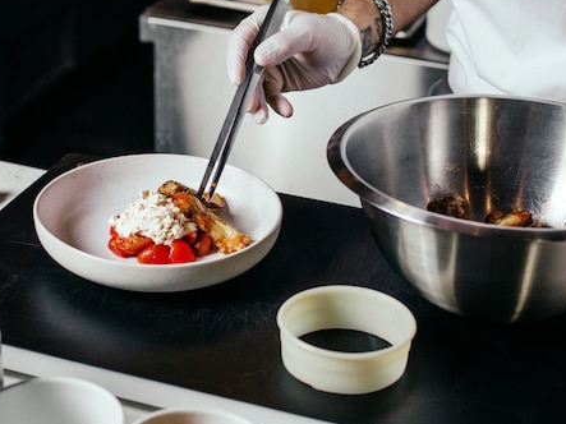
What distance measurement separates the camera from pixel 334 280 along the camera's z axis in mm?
1125

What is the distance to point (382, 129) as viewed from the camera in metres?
1.15

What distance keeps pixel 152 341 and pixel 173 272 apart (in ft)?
0.23

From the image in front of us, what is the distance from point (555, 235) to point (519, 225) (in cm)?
21

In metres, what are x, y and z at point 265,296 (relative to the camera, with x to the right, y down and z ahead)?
(-0.02, 0.09, 1.08)

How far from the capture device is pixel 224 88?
228 centimetres

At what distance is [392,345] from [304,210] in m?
0.34

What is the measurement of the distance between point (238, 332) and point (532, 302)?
0.93ft

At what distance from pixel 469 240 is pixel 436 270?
60 millimetres

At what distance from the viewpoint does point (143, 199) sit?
114 cm

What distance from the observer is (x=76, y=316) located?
102 cm

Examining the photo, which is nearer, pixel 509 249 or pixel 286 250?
pixel 509 249

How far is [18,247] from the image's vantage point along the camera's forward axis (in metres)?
1.15

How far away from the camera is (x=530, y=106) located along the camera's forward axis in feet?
3.91

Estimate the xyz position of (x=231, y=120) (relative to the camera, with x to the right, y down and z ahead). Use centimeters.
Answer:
(-6, -11, 119)

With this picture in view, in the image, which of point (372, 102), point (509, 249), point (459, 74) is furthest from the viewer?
point (372, 102)

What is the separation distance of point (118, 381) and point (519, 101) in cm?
57

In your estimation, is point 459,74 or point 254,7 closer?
point 459,74

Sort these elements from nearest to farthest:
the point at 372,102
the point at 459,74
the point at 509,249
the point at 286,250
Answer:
1. the point at 509,249
2. the point at 286,250
3. the point at 459,74
4. the point at 372,102

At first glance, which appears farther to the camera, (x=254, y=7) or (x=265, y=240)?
(x=254, y=7)

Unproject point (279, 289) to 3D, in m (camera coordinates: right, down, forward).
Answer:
(0.00, 0.08, 1.10)

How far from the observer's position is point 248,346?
3.23 ft

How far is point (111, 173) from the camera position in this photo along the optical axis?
126 cm
